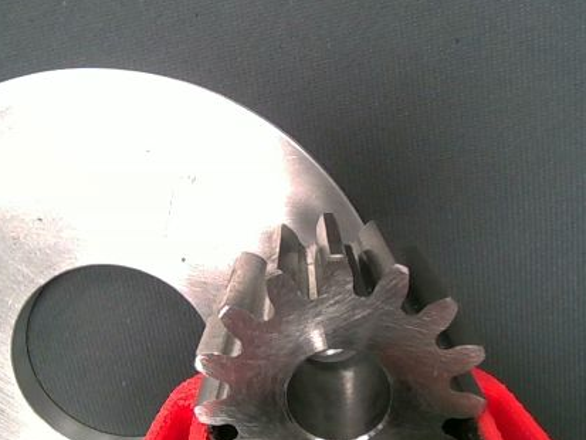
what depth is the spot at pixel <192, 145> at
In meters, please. 0.120
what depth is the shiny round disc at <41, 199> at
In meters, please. 0.122
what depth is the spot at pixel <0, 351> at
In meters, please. 0.131
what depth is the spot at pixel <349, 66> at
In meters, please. 0.123
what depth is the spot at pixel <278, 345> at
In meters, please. 0.073
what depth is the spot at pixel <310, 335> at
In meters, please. 0.073
